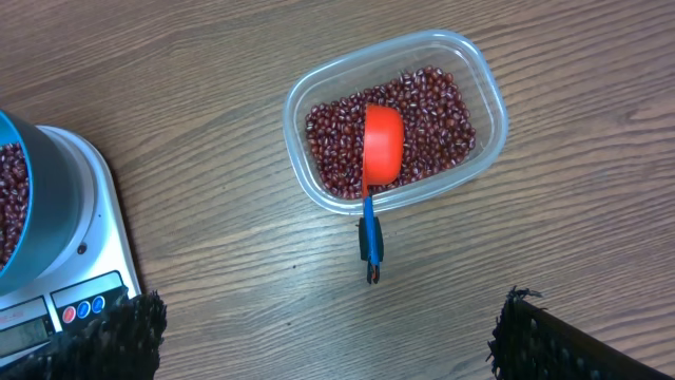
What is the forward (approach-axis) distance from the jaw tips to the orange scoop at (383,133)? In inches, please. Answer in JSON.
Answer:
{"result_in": 6.8}
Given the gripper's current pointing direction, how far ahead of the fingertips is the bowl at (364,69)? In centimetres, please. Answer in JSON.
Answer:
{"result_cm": 21.4}
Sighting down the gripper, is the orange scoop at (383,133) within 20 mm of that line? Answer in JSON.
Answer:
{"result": false}
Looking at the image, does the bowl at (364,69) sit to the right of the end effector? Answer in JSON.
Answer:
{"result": true}
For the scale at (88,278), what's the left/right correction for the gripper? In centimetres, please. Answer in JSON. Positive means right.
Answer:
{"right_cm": -22.3}
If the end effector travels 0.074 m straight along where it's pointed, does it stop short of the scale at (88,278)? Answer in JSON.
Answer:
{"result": true}
